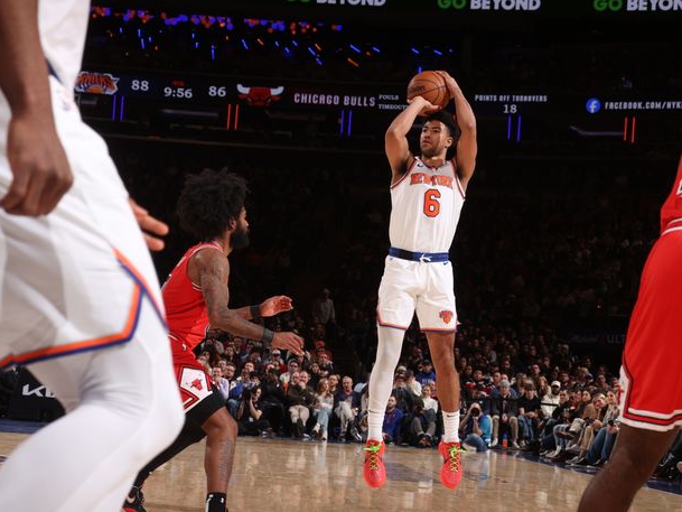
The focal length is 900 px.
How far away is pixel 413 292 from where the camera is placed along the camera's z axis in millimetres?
6324

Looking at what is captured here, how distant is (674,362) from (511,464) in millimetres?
7986

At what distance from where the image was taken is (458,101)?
20.3 ft

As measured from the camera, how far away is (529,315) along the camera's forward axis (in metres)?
20.0

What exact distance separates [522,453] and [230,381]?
442 cm

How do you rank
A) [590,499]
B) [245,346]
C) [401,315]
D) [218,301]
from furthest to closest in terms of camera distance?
[245,346] > [401,315] > [218,301] > [590,499]

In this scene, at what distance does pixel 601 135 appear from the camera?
24.9 metres

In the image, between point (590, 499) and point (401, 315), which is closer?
point (590, 499)

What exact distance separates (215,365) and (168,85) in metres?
11.1

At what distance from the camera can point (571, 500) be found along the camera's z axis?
23.1 feet

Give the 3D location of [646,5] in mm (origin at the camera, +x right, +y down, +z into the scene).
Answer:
(7279, -5974, 21067)

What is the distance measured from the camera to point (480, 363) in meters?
16.8

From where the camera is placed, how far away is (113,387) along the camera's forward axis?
1471mm

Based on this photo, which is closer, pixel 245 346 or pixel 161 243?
pixel 161 243

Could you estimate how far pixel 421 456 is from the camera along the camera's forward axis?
11.0m

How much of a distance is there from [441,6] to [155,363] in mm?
21994

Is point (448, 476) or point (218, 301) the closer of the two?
point (218, 301)

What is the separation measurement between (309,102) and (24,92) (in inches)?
861

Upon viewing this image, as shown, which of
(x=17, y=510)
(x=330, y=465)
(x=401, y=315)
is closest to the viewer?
(x=17, y=510)

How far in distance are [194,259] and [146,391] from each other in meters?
3.20

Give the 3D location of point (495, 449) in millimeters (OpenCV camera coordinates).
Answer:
(2303, 2885, 13355)

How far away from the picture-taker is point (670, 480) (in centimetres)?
952

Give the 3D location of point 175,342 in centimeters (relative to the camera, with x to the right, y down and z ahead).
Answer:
(-87, 45, 474)
